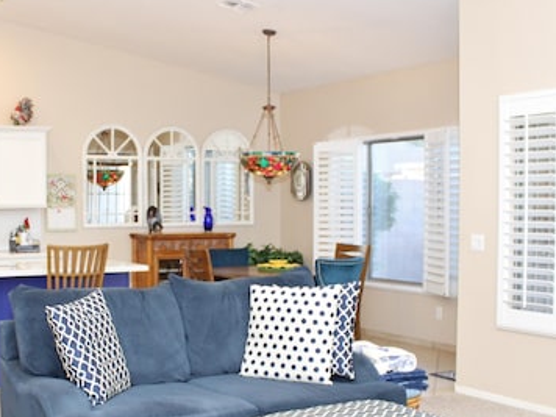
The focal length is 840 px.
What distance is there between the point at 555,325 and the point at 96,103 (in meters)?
5.50

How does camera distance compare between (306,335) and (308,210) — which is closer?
(306,335)

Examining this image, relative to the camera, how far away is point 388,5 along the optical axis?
21.8 ft

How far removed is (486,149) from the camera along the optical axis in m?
6.04

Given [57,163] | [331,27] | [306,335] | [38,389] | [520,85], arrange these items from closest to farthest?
[38,389] < [306,335] < [520,85] < [331,27] < [57,163]

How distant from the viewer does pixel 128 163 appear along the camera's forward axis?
30.5ft

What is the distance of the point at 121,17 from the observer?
798 centimetres

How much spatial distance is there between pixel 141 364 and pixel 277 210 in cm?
619

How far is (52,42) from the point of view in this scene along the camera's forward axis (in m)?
8.89

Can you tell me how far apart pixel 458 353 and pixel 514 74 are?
2.00m

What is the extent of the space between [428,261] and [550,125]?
241 cm

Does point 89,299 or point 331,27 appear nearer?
point 89,299

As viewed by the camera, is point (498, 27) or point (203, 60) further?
point (203, 60)

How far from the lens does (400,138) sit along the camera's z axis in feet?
27.8

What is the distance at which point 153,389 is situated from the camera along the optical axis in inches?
153

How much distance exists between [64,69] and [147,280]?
8.02 feet

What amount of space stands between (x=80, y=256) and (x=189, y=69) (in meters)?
4.20

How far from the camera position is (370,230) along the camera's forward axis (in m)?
8.90

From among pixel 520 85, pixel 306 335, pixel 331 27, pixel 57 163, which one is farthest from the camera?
pixel 57 163

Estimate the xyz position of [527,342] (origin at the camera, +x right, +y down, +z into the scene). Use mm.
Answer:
(1640, 893, 5747)

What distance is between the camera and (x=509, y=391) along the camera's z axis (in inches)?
230

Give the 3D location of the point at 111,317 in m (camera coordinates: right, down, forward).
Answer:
(-0.81, 0.53, 4.05)

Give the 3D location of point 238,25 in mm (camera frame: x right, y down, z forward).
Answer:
(-366, -1652, 7702)
